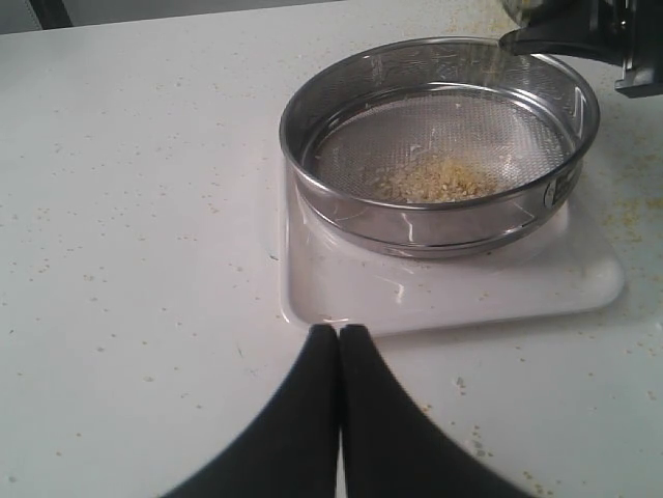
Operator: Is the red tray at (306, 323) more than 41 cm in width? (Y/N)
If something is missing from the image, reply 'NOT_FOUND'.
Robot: NOT_FOUND
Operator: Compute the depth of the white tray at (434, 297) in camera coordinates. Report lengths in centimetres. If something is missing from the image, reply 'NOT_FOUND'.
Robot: around 29.7 cm
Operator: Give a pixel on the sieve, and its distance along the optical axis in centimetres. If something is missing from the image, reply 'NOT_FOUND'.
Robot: (434, 222), 28.0 cm
